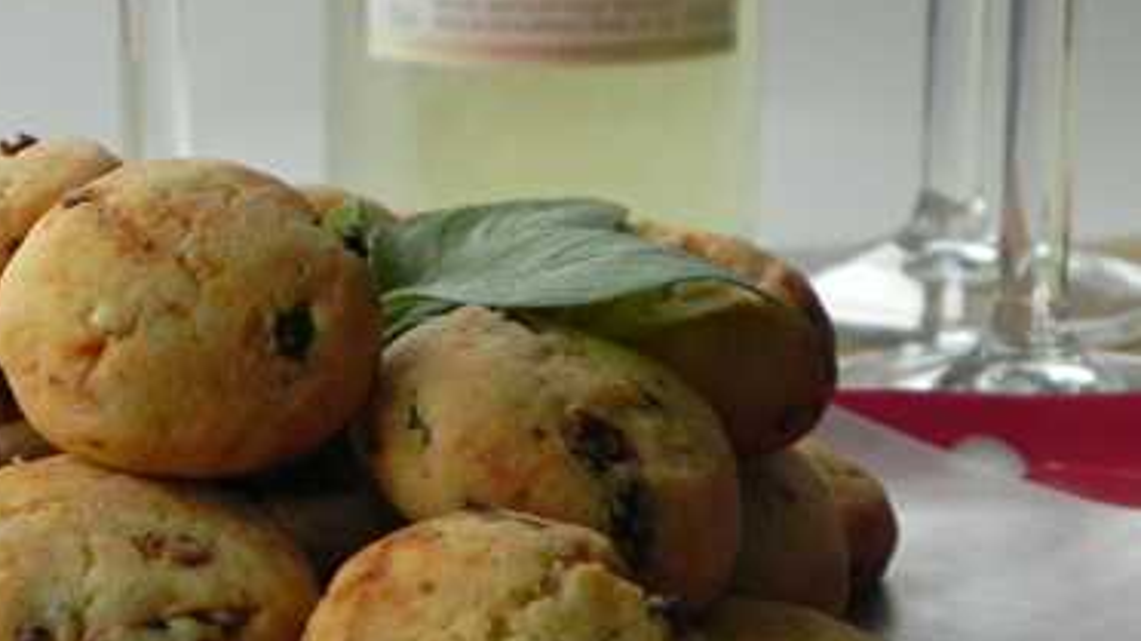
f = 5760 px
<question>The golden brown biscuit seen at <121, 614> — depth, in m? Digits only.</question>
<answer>0.65</answer>
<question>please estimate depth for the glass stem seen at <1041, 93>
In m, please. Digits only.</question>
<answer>0.95</answer>
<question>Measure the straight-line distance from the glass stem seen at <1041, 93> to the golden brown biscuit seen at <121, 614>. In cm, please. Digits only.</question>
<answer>34</answer>
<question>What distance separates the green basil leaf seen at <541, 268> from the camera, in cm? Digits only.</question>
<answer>71</answer>
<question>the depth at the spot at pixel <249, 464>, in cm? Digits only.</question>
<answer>67</answer>
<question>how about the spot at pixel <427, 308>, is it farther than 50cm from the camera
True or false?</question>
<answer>true</answer>
